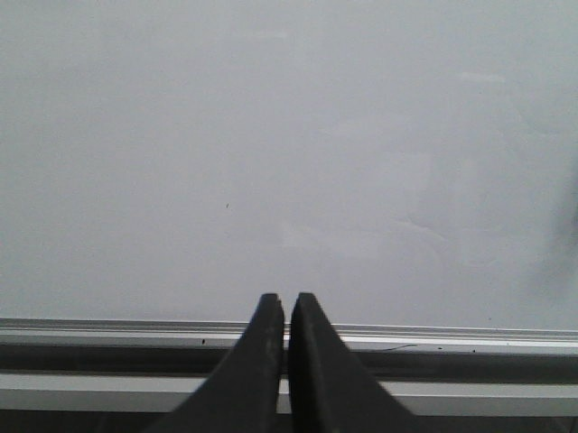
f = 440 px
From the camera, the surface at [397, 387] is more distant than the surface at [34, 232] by 5.4 centimetres.
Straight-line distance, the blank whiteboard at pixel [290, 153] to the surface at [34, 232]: 16.7 centimetres.
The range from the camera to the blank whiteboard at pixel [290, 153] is 27.0 centimetres.
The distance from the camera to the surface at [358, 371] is 7.7 centimetres.
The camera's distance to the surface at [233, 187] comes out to 27.5 centimetres.
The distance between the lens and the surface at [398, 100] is 26.3 centimetres.
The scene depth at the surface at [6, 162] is 26.5 centimetres.
